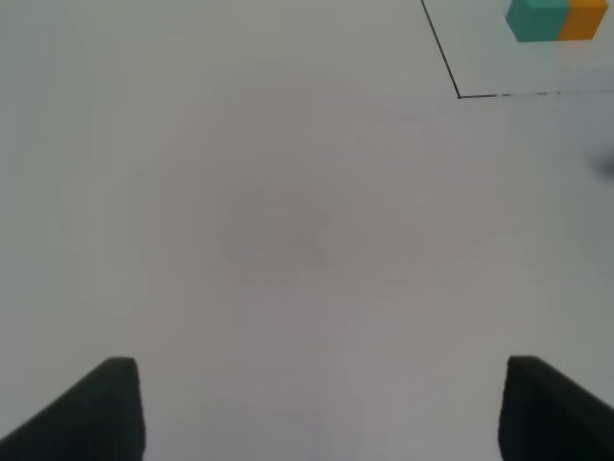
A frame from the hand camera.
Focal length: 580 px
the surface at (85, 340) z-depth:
35.8 centimetres.
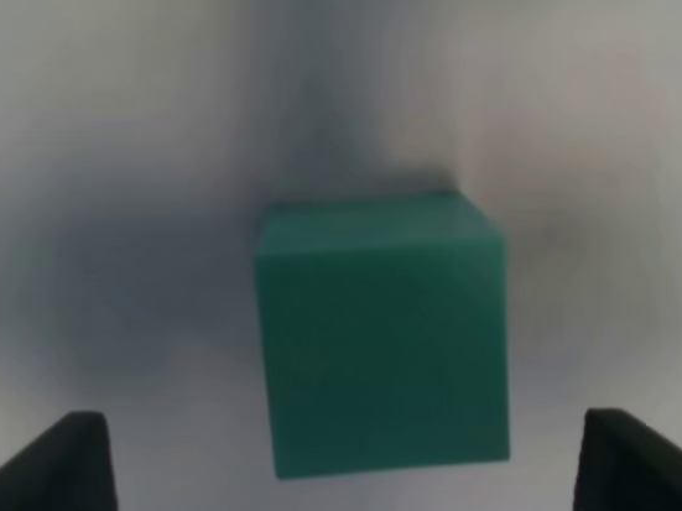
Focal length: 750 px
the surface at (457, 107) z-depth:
13.4 centimetres.
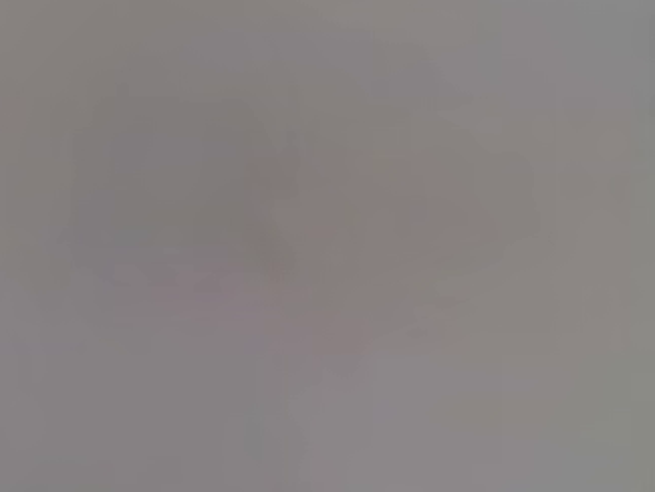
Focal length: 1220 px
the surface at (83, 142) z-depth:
42.2 centimetres.
